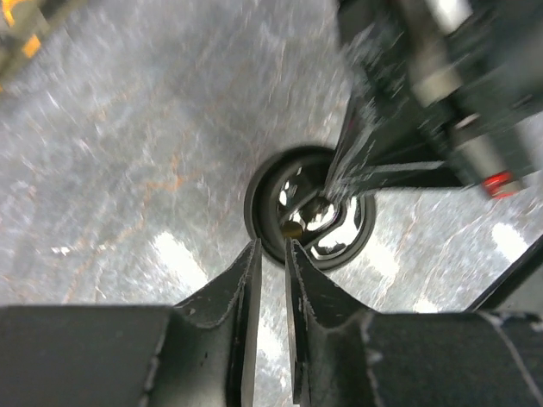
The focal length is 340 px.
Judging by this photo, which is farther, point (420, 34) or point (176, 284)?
point (176, 284)

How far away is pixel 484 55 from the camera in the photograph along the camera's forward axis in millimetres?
84

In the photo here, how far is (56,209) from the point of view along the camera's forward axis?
28.5 cm

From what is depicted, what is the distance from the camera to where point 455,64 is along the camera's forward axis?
0.083m

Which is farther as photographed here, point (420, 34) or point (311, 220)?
point (311, 220)

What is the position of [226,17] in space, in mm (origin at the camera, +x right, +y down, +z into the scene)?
(-39, -161, 293)

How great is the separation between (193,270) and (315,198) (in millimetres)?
153

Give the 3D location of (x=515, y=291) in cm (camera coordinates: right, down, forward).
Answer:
(26.9, 9.7, 36.4)

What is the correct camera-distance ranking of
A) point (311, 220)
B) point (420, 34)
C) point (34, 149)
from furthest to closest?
point (34, 149) → point (311, 220) → point (420, 34)

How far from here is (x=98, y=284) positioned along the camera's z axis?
0.296 m

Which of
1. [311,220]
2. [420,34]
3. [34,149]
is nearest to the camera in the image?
[420,34]

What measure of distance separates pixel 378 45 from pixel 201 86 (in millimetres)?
228

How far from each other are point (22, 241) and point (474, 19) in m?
0.337

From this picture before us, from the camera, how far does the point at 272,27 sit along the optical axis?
0.300 metres

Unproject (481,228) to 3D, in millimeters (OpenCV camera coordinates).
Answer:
(222, 27, 351)

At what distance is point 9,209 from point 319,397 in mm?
316

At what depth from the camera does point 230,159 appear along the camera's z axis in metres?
0.304

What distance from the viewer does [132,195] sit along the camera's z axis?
294 mm

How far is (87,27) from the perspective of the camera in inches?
10.90

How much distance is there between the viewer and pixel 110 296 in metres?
0.298

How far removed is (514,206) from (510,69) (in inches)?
13.16

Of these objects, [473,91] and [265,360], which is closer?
[473,91]

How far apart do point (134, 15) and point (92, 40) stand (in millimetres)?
39
